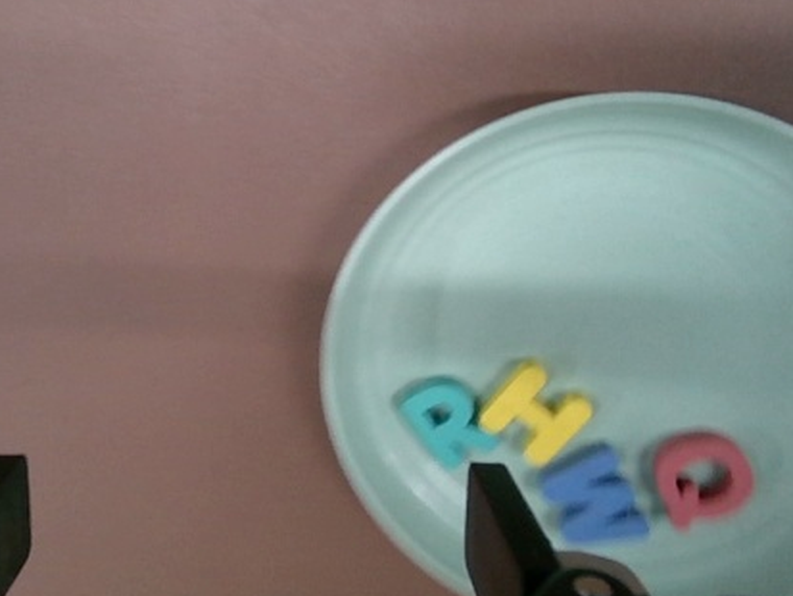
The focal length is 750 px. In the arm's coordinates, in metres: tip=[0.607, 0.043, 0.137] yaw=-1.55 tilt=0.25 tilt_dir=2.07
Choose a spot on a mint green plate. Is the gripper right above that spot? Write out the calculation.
Mint green plate: pixel (697, 266)
Going straight down, the gripper lands at: (335, 327)
Gap right in the image ~ 0.124 m
Gap up in the image ~ 0.021 m
Image right, in the arm's axes = (cos(yaw), sin(yaw)) = (cos(-1.55), sin(-1.55)) = (0.021, -1.000)
Image up, in the arm's axes = (-sin(yaw), cos(yaw)) = (1.000, 0.021)
Move = gap right * image right + gap up * image up = 0.124 * (0.021, -1.000) + 0.021 * (1.000, 0.021) = (0.024, -0.124) m
New position = tip + move = (0.607, 0.043) + (0.024, -0.124) = (0.631, -0.081) m
Distance to move = sqrt(0.024**2 + (-0.124)**2) = 0.126 m
Lined up (within 0.02 m)? 0.126 >= 0.02, so no
